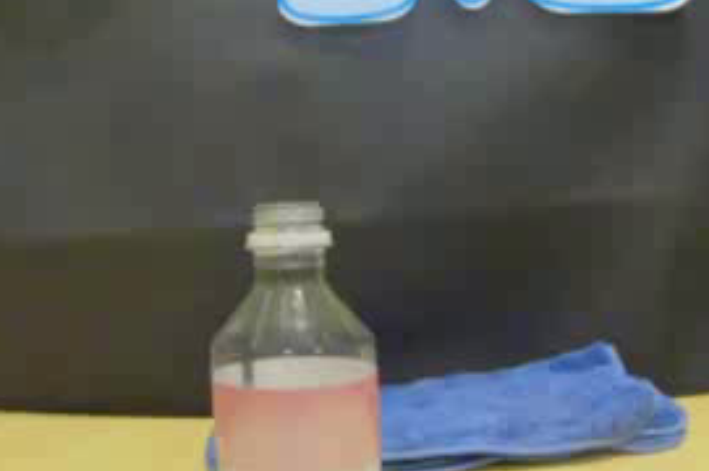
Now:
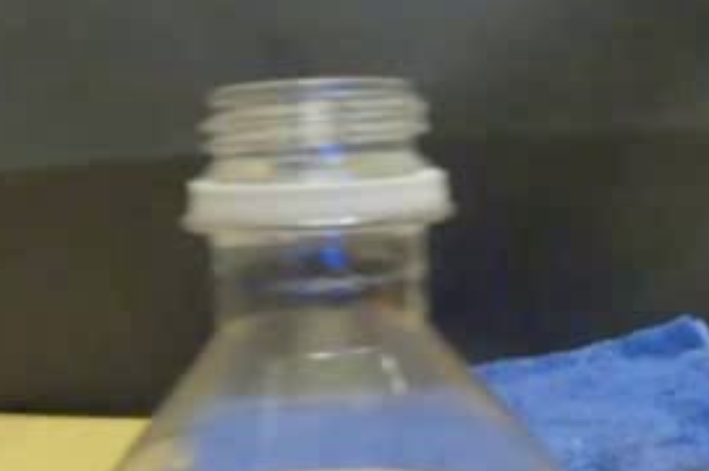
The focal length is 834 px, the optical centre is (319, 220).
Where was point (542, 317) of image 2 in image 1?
[491, 345]
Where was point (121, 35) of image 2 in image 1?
[183, 139]
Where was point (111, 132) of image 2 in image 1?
[179, 209]
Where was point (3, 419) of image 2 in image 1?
[92, 418]
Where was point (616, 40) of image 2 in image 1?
[541, 136]
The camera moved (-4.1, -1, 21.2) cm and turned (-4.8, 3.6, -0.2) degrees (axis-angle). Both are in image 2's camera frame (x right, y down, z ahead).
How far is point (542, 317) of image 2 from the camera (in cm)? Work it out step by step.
Match in image 1: (491, 345)
Lens distortion: too large to triangulate
Depth: about 53.6 cm
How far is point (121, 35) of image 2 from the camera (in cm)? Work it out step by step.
Match in image 1: (183, 139)
Lens distortion: too large to triangulate
Depth: about 50.8 cm
